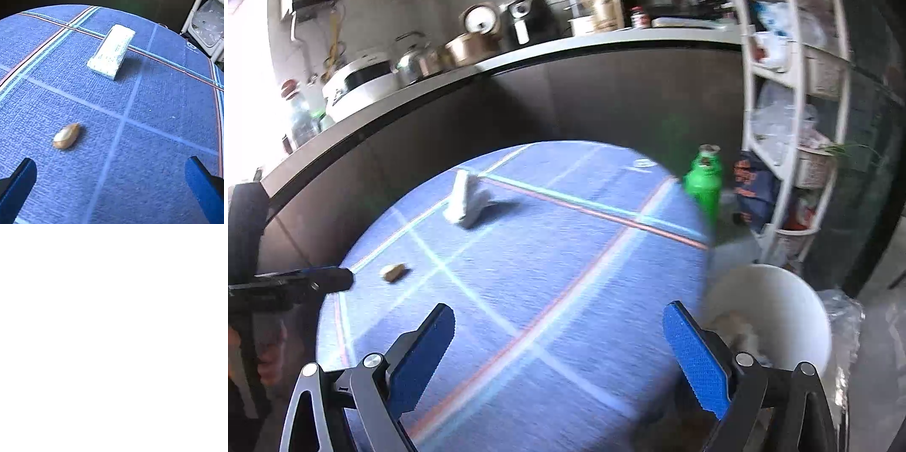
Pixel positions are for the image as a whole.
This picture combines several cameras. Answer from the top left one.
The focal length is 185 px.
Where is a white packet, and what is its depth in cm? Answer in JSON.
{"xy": [112, 53], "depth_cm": 24.0}
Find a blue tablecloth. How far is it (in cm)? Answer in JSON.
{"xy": [141, 147], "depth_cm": 20.3}
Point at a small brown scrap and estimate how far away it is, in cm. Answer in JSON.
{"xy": [66, 136], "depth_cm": 17.5}
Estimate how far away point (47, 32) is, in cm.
30.1
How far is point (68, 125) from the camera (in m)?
0.184
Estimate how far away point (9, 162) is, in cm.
15.6
